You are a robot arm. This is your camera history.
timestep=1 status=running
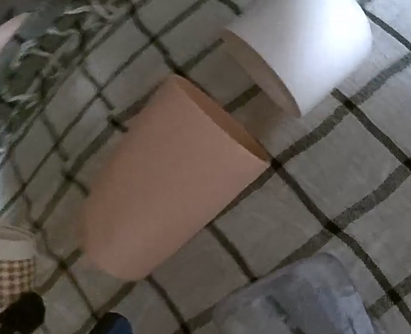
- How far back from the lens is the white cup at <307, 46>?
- Approx. 17.2 centimeters
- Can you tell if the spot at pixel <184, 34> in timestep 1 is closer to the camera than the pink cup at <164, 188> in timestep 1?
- No
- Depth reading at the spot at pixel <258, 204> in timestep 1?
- Approx. 22.1 centimeters
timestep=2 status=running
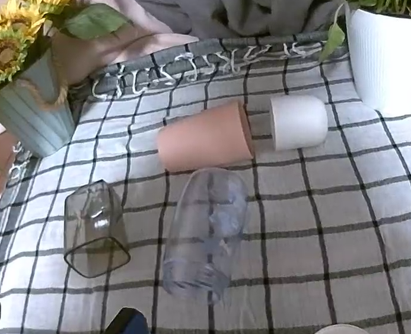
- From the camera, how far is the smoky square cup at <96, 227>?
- Approx. 37.5 centimeters
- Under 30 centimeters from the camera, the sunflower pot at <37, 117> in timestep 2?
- No
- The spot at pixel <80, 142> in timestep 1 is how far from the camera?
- Approx. 30.4 centimeters
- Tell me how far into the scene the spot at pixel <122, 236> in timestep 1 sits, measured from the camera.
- Approx. 19.4 centimeters
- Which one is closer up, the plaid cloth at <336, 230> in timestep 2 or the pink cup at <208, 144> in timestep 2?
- The plaid cloth
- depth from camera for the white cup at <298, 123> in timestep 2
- Approx. 41.7 centimeters
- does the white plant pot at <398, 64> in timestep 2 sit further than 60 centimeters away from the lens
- No
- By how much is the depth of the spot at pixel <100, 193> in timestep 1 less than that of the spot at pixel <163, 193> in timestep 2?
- 25.9 centimeters
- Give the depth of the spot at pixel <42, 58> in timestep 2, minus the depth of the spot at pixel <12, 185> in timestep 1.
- 15.8 centimeters
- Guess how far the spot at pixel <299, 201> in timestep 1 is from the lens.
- Approx. 21.0 centimeters
